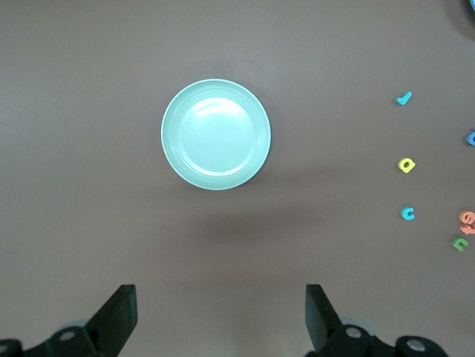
Which way should you move, and how far in each direction, so you point directly at the green plate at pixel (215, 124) in inches? A rough figure will do.
Answer: 1 inch left, 5 inches up.
Robot self-check: advance 30 inches in gripper direction; still short of the green plate? Yes or no?
Answer: No.
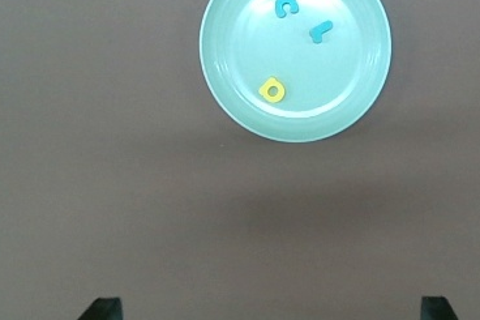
Robot self-check: advance 7 inches in gripper direction; still short of the green plate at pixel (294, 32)? Yes or no?
Answer: Yes.
